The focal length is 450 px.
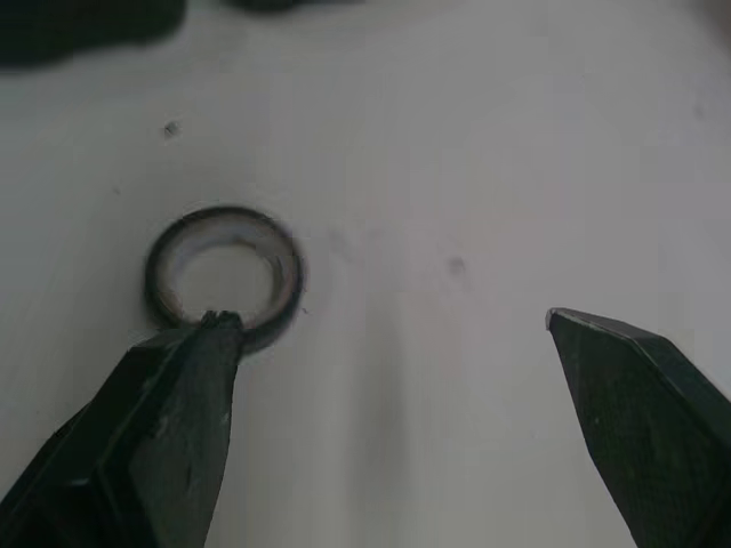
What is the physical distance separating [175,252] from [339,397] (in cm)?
7.5

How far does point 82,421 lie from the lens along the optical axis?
0.056 m

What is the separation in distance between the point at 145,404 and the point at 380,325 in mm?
115

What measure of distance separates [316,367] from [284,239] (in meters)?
0.048

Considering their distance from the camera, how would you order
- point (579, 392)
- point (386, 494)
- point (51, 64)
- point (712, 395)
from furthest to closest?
1. point (51, 64)
2. point (386, 494)
3. point (579, 392)
4. point (712, 395)

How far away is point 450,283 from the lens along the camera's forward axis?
0.597 ft

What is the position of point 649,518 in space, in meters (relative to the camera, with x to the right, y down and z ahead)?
(0.043, 0.037, 0.067)

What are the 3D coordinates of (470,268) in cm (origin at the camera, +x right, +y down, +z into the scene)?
(4.3, -0.3, 18.7)

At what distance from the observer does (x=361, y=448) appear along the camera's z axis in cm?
14.8

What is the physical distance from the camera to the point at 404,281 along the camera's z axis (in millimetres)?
177

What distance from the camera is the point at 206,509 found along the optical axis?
7.2cm

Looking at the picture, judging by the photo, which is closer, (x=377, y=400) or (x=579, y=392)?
(x=579, y=392)

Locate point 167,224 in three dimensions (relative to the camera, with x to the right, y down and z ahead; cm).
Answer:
(-7.2, -1.9, 16.2)

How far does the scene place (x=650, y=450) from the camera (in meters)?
0.066

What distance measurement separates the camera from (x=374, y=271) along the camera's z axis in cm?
17.6

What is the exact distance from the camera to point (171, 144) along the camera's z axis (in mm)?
175

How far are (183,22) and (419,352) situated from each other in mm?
179

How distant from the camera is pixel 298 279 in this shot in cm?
16.1

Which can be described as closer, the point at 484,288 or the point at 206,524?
the point at 206,524

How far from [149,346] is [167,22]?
0.585ft

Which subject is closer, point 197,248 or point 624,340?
point 624,340

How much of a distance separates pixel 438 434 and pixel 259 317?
74 mm

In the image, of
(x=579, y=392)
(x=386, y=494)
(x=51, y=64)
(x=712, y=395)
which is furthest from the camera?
(x=51, y=64)
